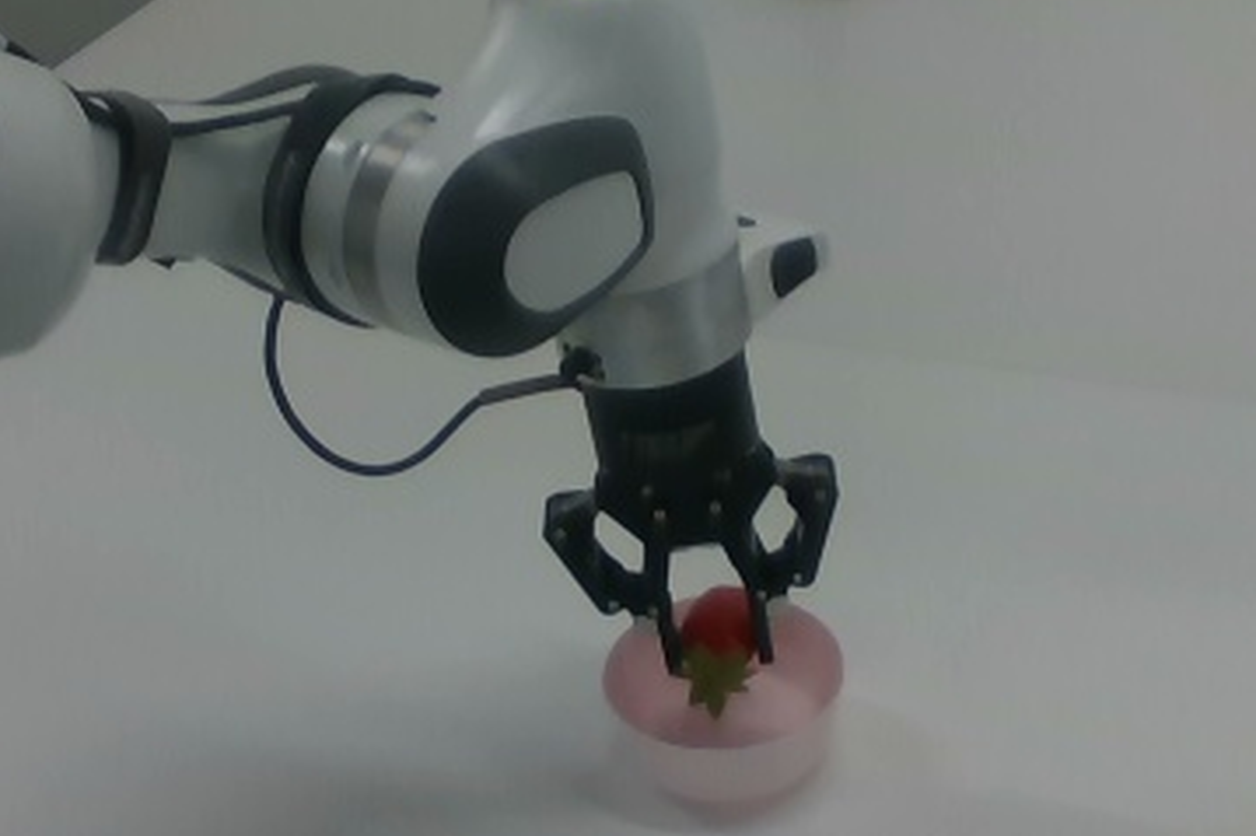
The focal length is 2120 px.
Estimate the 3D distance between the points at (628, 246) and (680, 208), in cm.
4.8
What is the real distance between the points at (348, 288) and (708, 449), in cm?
18.8
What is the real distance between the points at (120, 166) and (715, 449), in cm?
28.8
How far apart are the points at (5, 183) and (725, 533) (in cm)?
43.1
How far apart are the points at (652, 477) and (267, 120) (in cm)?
22.9
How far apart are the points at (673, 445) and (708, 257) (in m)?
0.088
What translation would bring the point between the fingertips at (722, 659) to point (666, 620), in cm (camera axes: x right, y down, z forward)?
-2.9, -2.1, -2.4
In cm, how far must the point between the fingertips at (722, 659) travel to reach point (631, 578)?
6.3
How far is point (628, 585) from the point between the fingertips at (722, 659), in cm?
6.4
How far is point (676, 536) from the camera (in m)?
0.976
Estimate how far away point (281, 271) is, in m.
0.862
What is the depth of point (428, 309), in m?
0.798
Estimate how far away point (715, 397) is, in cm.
91.4
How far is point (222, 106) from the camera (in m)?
0.854
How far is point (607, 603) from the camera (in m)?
0.996
